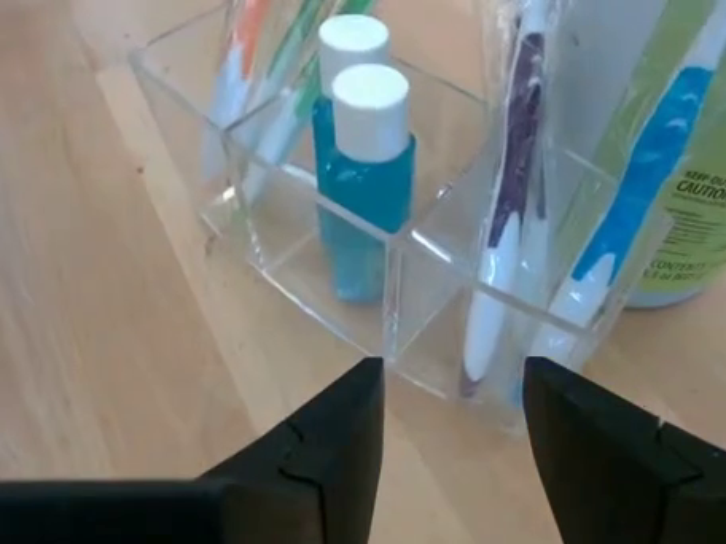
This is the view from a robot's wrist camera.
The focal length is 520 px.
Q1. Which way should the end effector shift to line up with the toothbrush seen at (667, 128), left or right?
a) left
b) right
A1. b)

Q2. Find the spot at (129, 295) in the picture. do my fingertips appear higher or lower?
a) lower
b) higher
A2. a)

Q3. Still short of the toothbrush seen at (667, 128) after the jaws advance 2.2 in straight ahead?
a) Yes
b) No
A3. b)

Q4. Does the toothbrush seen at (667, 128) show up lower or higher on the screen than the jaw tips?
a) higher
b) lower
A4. a)

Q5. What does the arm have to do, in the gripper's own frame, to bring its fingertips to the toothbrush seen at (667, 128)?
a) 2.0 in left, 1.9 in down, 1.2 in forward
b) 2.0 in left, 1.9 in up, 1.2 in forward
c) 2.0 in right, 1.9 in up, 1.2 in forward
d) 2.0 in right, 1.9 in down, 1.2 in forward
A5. c)

